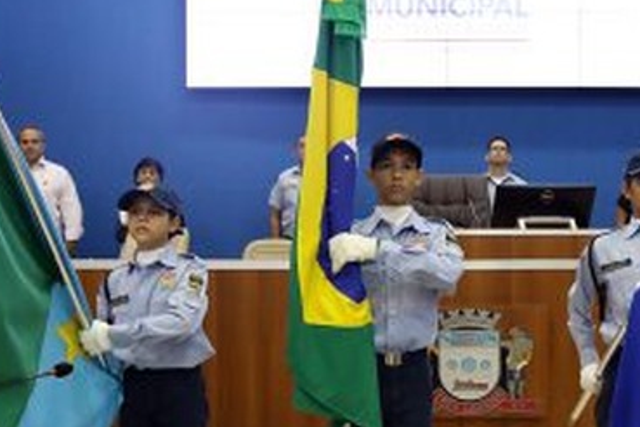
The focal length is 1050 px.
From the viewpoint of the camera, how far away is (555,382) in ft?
14.7

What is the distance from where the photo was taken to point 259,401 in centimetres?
454

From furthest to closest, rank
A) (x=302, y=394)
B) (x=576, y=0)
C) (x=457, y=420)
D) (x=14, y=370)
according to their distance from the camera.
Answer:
(x=576, y=0) > (x=457, y=420) > (x=302, y=394) > (x=14, y=370)

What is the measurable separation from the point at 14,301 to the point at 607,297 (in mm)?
1782

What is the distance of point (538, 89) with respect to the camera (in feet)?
24.3

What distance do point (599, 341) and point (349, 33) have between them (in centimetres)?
180

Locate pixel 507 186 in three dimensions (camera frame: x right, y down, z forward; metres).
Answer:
(0.90, -0.13, 5.00)

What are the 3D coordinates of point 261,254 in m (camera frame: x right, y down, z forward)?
(-0.27, 0.19, 4.90)

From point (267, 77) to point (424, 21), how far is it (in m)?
1.15

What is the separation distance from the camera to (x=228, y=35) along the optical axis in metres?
7.37

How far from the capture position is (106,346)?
255 cm

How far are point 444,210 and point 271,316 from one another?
5.30 feet

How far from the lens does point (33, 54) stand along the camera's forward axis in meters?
7.78

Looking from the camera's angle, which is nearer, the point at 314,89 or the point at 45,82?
the point at 314,89

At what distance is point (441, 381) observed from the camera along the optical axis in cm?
446

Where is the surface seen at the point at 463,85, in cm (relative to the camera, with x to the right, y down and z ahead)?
(101, -89, 734)

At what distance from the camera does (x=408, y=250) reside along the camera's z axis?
306cm

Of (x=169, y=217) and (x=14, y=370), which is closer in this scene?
(x=14, y=370)

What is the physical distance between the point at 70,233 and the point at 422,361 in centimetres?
472

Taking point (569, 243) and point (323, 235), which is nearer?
point (323, 235)

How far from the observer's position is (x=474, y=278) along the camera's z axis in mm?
4517

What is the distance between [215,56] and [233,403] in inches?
136

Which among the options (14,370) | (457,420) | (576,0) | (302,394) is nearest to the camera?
(14,370)
